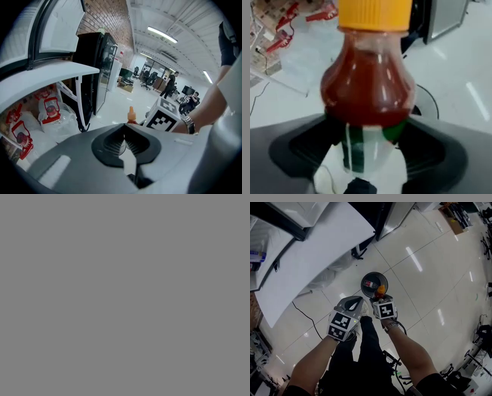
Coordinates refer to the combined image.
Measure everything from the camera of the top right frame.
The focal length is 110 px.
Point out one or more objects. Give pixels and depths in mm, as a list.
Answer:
- bottle (368,86): 52 mm

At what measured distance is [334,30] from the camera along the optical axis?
0.346 metres

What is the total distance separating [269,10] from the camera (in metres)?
0.490

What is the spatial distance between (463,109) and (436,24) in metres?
0.512

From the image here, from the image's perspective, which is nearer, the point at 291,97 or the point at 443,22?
the point at 443,22

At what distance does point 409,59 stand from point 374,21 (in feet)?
2.473

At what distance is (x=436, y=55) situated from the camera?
2.183ft

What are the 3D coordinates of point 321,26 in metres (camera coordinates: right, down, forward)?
(-0.187, -0.249, 0.339)

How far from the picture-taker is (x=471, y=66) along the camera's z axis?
0.585m

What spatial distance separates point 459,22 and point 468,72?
1.227ft

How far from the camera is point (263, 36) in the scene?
2.189 feet

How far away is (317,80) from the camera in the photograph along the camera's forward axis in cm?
53.4

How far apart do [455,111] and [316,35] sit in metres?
0.783

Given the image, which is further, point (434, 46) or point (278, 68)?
point (278, 68)

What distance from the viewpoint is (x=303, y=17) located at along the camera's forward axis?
48.9cm

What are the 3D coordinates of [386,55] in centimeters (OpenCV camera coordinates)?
(0.7, -1.9, 4.9)

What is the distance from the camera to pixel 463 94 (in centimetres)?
57.9
